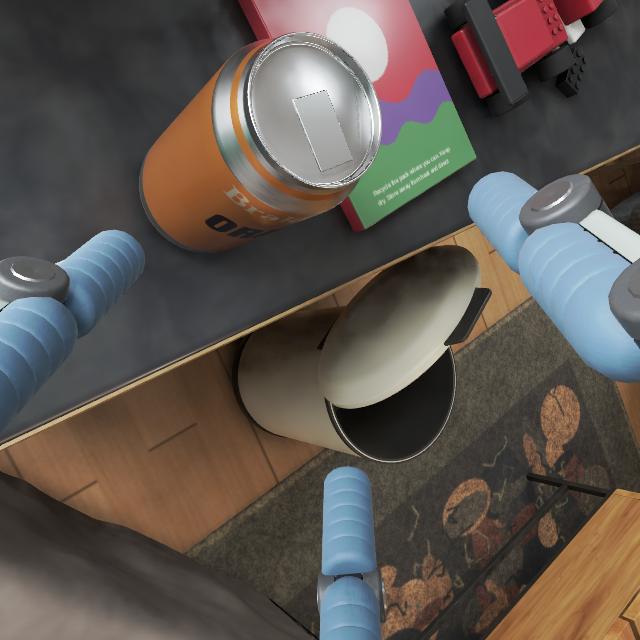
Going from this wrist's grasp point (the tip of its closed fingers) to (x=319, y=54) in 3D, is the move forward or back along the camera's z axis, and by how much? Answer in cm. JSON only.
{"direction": "forward", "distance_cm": 2.4}

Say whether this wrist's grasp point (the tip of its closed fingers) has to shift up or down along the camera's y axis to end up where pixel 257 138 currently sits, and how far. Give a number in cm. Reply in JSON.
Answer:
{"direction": "up", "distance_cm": 5.9}

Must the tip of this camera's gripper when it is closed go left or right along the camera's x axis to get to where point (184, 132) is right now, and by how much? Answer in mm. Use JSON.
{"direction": "left", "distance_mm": 48}

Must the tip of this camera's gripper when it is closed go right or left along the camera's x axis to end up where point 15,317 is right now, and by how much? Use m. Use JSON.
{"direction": "left", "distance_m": 0.057}

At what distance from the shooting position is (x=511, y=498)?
4.860 feet

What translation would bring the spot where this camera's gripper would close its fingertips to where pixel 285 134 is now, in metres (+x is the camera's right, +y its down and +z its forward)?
(-0.010, -0.063, 0.016)

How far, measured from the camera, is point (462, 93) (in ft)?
1.278

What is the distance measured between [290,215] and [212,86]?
48mm

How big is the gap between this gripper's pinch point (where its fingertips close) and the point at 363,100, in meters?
0.087

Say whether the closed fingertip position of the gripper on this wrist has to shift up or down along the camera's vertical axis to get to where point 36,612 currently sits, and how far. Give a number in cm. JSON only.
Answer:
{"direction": "down", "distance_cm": 23.2}

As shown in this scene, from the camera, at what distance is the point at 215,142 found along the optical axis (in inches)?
7.33

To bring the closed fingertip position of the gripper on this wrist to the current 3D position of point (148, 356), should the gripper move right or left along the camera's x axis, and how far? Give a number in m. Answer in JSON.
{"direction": "left", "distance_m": 0.080}

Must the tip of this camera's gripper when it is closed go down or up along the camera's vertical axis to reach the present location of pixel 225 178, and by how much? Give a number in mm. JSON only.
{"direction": "up", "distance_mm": 51}

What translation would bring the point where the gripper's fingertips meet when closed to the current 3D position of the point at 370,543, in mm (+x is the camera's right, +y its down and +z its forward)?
(15, 61, 4)

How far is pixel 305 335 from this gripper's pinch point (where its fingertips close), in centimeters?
75.6

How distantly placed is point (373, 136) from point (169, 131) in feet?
0.274

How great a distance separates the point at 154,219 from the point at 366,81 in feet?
0.381

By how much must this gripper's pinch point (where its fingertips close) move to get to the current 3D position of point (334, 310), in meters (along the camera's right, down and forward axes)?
(0.024, -0.020, 0.774)

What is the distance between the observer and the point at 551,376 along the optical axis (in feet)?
5.188

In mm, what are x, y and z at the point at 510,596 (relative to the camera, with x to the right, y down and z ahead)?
(476, 691, 1463)
